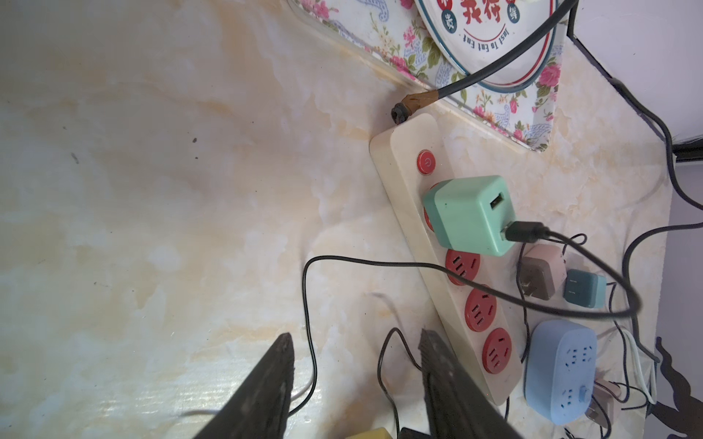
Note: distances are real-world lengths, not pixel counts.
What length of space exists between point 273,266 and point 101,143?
4.18 inches

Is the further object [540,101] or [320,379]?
[540,101]

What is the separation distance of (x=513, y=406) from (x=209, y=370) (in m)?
0.327

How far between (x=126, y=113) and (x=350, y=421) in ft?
0.784

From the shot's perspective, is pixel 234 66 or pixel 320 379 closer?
pixel 234 66

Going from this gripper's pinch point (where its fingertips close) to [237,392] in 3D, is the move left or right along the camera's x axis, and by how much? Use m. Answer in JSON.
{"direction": "left", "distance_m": 0.032}

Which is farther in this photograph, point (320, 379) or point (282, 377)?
point (320, 379)

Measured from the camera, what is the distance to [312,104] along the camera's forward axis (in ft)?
0.556

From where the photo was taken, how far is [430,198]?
0.542 ft

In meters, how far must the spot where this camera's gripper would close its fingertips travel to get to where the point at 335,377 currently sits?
0.110

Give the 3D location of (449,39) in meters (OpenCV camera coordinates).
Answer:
(0.083, -0.139, 0.210)

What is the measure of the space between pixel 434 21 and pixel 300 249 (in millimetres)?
200

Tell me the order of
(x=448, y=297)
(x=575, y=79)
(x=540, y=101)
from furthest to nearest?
(x=575, y=79), (x=540, y=101), (x=448, y=297)

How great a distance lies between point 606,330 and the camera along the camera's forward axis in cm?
38.5

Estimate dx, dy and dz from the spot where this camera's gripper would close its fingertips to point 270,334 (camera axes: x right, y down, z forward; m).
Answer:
(-0.055, 0.025, 0.066)

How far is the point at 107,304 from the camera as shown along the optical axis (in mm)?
125

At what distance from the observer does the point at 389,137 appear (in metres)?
0.168

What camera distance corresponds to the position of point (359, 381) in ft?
0.630

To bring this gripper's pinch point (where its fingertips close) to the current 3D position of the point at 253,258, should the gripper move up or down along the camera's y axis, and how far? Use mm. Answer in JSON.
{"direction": "up", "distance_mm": 23}

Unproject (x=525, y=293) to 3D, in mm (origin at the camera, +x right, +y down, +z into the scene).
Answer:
(192, 85, 273)

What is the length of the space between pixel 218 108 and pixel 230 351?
0.453 feet

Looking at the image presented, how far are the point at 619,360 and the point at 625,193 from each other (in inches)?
10.28

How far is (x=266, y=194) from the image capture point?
0.158m

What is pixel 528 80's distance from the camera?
235 millimetres

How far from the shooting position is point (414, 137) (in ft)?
0.575

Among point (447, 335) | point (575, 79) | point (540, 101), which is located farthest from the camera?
point (575, 79)

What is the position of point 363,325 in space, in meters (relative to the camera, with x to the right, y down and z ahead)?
(0.007, 0.084, 0.192)
